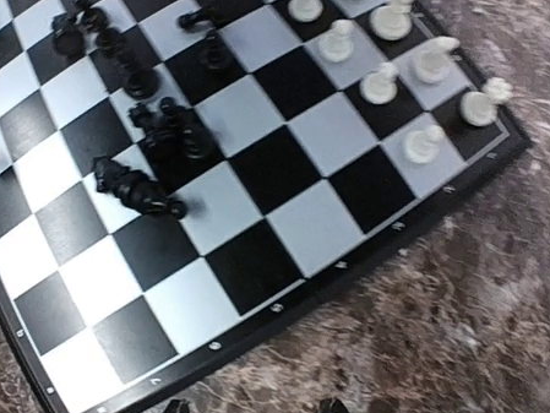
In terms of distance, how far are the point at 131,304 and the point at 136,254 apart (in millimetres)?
23

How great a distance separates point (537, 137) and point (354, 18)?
0.412 ft

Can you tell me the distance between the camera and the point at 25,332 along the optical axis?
17.3 centimetres

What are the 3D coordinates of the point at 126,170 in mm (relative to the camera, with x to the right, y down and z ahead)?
(-66, -16, 178)

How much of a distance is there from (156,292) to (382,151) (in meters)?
0.121

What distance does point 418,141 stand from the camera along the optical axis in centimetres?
18.4

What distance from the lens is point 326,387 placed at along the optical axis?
186 mm

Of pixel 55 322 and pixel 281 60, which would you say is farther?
pixel 281 60

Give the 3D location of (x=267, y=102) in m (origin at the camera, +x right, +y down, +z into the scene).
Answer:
(-0.003, -0.049, 0.195)

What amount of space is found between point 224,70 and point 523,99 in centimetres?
17.4

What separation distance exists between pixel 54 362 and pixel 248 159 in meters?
0.133

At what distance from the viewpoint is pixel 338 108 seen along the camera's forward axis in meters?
0.194

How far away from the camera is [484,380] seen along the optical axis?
185 millimetres

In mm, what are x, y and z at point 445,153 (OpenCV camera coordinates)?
(82, -25, 191)

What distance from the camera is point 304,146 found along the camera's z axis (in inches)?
7.51

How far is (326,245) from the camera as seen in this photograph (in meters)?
0.183

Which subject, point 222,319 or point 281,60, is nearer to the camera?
point 222,319

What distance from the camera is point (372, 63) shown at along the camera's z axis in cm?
20.0

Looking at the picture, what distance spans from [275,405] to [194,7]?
0.677ft

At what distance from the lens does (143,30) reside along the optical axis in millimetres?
203
